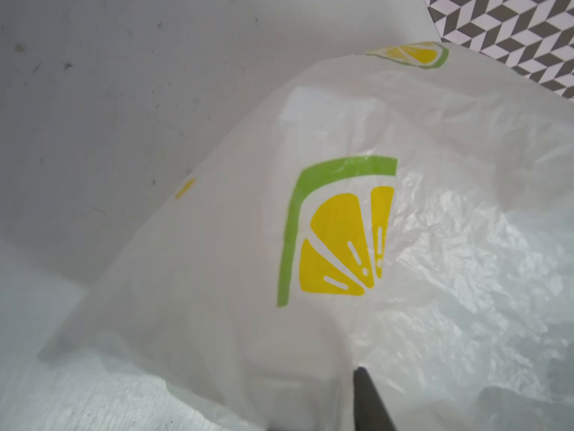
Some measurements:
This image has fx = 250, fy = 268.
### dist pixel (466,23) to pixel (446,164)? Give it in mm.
384

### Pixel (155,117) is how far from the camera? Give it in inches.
6.6

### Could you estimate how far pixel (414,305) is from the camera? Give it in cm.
10.2

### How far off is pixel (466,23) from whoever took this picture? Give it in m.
0.337

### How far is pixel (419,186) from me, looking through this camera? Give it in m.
0.098

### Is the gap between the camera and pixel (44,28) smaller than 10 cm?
nope

